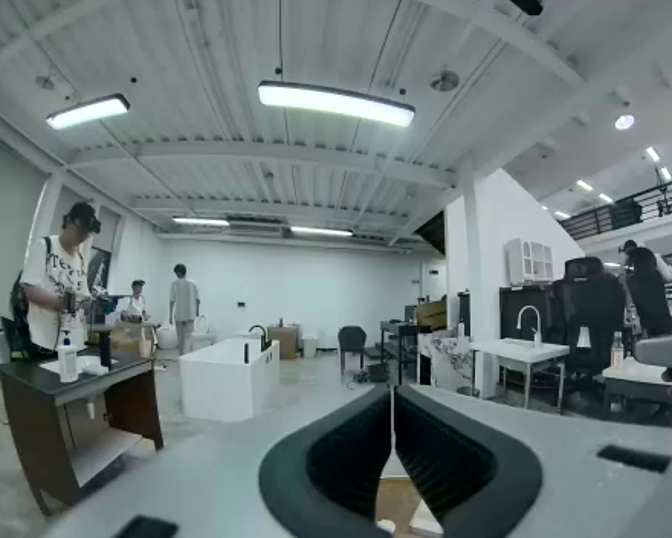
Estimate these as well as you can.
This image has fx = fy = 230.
How much more depth does pixel <410, 246> have than pixel <199, 142>? A rough figure will do.

Pixel <410, 246> is farther by 2.5 meters.

Judge whether pixel <249, 158> lies more than 3 meters away from the camera.

no

the depth at pixel <371, 69>? A rough figure will do.

1.4 meters or so.

What depth would a depth sensor at the camera report for pixel <310, 372>? A rough figure will do.

Estimated at 3.5 meters.

What's the depth of pixel <477, 205> in this frame? A rough figure will do.

I'd say 2.1 meters.

In three-dimensional space, how far apart are pixel <410, 246> and pixel <249, 158>? A rough figure will do.

3.7 meters

How far from the camera would you say pixel <309, 142> is? A rough figure will do.

I'd say 2.5 meters.

